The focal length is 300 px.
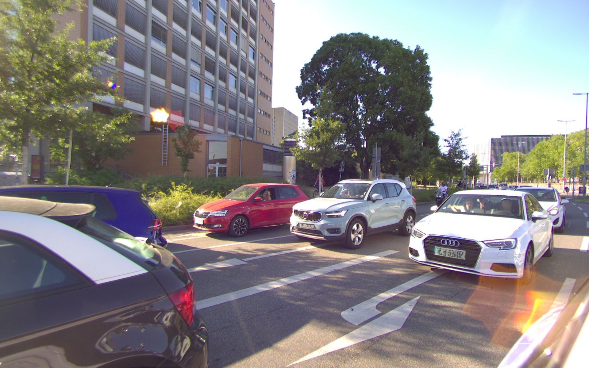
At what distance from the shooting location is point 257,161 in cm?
3194

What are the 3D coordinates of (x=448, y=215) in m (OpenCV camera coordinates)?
(2.82, 0.61, 5.45)

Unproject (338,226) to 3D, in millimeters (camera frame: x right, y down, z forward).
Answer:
(1075, 991, 6832)

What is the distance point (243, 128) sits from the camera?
55.1m

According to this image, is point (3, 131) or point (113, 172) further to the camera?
point (113, 172)

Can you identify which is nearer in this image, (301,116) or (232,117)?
(301,116)

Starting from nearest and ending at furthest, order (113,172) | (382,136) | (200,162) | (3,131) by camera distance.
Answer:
(3,131) < (113,172) < (200,162) < (382,136)

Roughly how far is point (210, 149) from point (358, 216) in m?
23.7

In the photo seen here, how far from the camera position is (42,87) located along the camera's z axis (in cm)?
736

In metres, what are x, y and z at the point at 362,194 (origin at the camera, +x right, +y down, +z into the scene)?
(1.90, 0.36, 8.08)

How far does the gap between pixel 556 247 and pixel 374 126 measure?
2711 cm

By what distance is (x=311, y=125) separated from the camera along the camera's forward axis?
15.6 meters

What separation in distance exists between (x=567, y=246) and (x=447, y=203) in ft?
12.0

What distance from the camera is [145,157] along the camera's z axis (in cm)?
2912

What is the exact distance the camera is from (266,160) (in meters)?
34.4

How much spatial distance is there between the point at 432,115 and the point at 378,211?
3053 cm

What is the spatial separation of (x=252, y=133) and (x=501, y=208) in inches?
2149

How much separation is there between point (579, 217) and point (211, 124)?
41.3 meters

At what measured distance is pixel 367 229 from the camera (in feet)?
23.7

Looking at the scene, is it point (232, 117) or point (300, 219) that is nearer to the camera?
point (300, 219)

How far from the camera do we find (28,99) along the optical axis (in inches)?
293

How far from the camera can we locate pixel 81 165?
25104 mm

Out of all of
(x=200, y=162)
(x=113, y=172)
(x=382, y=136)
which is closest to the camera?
(x=113, y=172)
